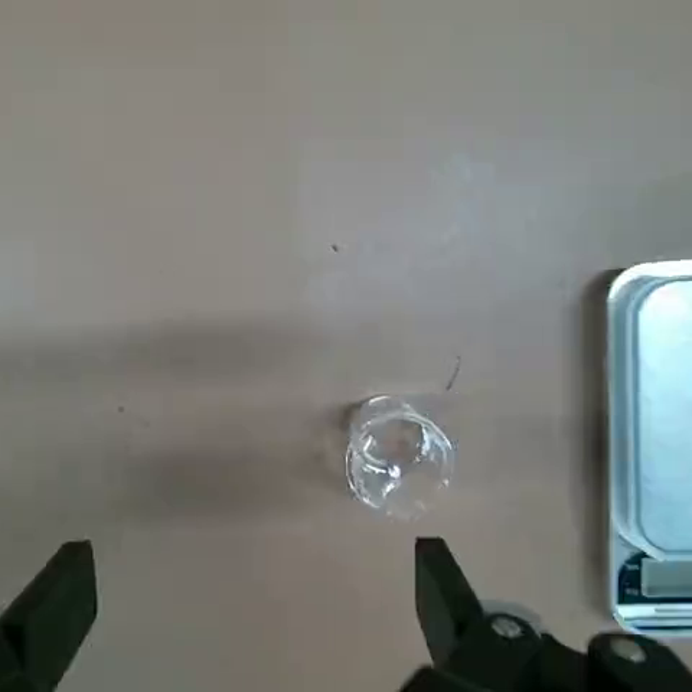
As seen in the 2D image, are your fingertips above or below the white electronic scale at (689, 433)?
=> below
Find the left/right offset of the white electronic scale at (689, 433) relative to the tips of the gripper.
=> 20.9 cm right
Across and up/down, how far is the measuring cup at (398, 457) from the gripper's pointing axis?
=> 7.0 cm right, 2.7 cm down
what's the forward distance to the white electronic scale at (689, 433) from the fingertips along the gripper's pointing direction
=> 12.5 cm
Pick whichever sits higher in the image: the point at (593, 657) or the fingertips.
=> the fingertips
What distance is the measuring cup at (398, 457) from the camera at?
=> 32.0 cm
